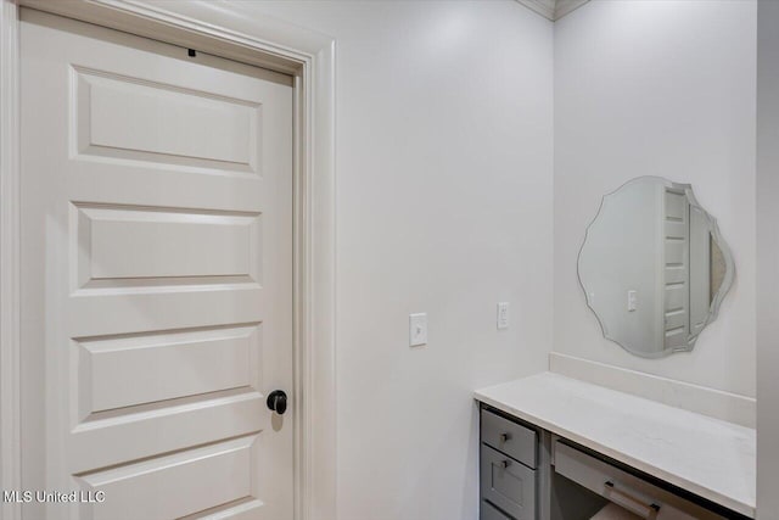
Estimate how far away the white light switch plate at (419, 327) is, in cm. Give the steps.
Edge pixels: (418, 312), (418, 346)
True size: about 13.1 cm
Apparent size = 346 - 312 = 34 px
Focal length: about 400 px
Distance from the camera = focal length * true size / apparent size = 400 * 13.1 / 34 = 154.1 cm
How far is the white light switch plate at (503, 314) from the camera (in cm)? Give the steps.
Edge pixels: (503, 302), (502, 329)
True size: about 12.6 cm
Apparent size = sqrt((503 - 502)^2 + (329 - 302)^2) = 27 px
Distance from the camera = focal length * true size / apparent size = 400 * 12.6 / 27 = 186.7 cm
